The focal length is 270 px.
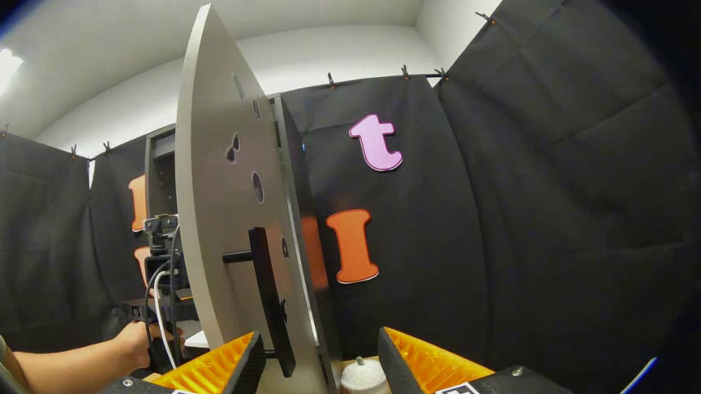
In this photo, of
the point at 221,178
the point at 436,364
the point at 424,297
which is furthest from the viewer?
the point at 424,297

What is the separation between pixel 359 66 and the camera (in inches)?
57.78

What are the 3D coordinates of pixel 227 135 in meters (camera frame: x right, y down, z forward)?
(-0.127, -0.076, 0.246)

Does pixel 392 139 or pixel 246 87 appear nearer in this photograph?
pixel 246 87

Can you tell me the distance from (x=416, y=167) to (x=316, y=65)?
105.3cm

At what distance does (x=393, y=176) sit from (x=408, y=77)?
1.907ft

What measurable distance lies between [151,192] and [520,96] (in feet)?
3.821

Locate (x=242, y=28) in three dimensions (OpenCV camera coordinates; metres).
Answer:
(-0.755, -1.499, 1.473)

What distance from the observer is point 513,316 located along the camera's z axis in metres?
0.727

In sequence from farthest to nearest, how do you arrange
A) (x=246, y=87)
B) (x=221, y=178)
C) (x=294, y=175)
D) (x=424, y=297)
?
(x=424, y=297) > (x=294, y=175) > (x=246, y=87) > (x=221, y=178)

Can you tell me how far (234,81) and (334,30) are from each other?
1794 millimetres

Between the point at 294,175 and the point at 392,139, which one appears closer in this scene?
the point at 294,175

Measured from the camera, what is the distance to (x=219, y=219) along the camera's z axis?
0.622ft

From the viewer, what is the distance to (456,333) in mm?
796

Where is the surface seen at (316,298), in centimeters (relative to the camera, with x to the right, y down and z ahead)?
(-6.4, 22.6, 47.0)

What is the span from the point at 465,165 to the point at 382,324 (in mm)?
766

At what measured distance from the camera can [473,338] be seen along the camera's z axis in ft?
2.580

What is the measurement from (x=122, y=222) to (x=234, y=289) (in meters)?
1.142

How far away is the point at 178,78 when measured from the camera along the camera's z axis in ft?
4.461

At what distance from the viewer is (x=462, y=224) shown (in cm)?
90.5

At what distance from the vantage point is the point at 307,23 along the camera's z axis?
156.1 cm

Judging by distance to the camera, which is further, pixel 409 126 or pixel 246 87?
pixel 409 126

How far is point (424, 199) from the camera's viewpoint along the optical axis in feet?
3.036
